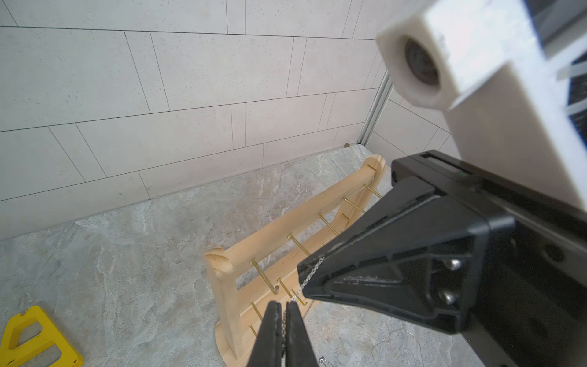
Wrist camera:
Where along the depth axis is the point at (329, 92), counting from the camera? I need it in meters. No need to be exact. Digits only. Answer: 0.61
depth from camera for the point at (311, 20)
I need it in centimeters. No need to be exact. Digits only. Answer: 46
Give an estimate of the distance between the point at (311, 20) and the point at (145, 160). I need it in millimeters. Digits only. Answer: 479
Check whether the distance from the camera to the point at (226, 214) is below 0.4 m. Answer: no
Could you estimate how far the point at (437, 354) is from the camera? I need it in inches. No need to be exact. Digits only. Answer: 14
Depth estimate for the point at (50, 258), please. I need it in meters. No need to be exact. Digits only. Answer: 0.38
